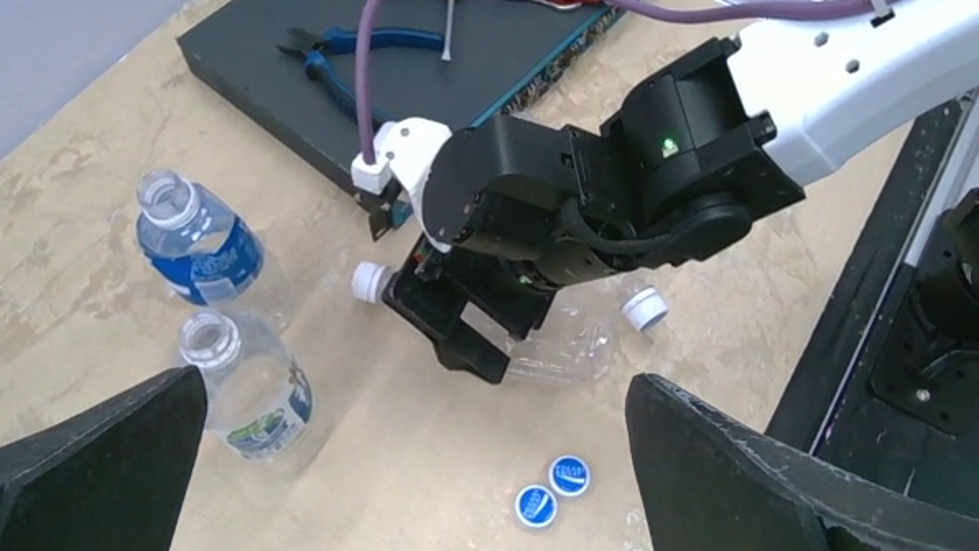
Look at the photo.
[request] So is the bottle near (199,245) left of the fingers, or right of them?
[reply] left
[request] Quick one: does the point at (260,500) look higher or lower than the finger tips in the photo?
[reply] lower
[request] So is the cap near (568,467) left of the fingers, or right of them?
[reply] right
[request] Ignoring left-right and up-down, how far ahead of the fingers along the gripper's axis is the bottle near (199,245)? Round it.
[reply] 22 centimetres
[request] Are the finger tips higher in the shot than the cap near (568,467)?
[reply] yes
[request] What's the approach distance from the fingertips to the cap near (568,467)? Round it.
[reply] 15 centimetres
